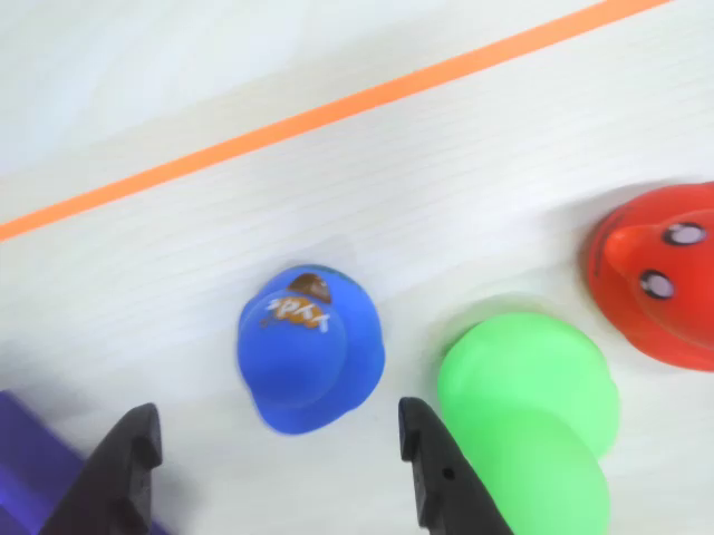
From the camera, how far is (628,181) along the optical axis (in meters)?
0.131

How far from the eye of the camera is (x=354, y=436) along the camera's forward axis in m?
0.156

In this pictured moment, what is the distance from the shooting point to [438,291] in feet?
0.481

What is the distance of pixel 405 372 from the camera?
15.2cm

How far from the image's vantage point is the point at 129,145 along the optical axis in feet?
0.494

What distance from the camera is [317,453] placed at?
159 mm

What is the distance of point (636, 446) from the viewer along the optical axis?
14.2 cm
